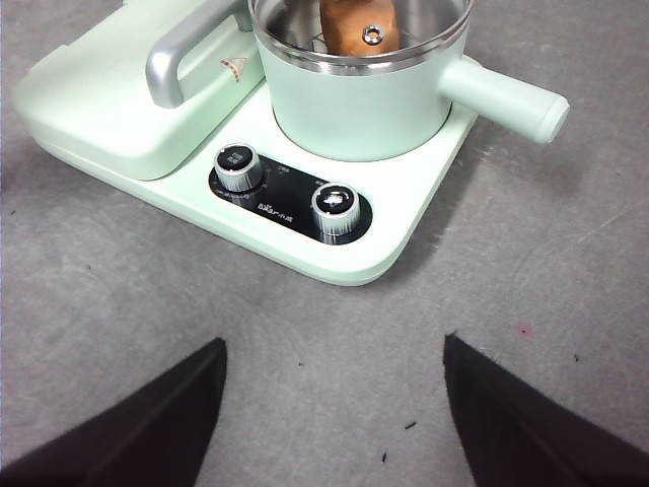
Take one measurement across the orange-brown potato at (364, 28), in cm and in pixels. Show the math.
Actual size ≈ 5.8 cm
Endpoints: (321, 28), (397, 28)
Size in the image = 397 − 321 = 76 px
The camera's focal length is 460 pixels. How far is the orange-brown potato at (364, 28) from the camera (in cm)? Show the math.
Distance = focal length × actual size / size in the image = 460 × 5.8 / 76 = 35.1 cm
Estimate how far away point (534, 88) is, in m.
0.295
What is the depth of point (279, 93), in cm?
34.3
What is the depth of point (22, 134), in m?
0.486
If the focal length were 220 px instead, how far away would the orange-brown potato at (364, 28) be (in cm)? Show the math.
Distance = focal length × actual size / size in the image = 220 × 5.8 / 76 = 16.8 cm
